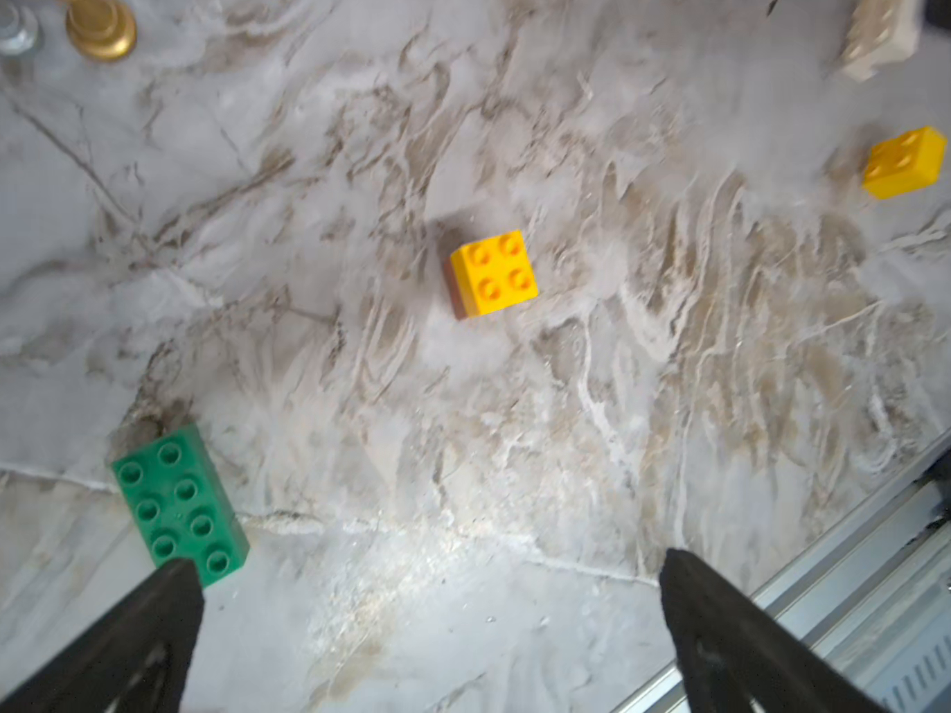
> Determine the length of the green brick at (180, 506).
roughly 63mm
> Could you estimate how far the gold pawn-shaped figurine is from the camera?
roughly 201mm
> depth of the white brick at (881, 21)
roughly 319mm
> Any idea how far the green brick at (180, 506) is from the gold pawn-shaped figurine at (87, 1)?
roughly 207mm
> What is the distance between the camera and the green brick at (180, 506)?
roughly 201mm
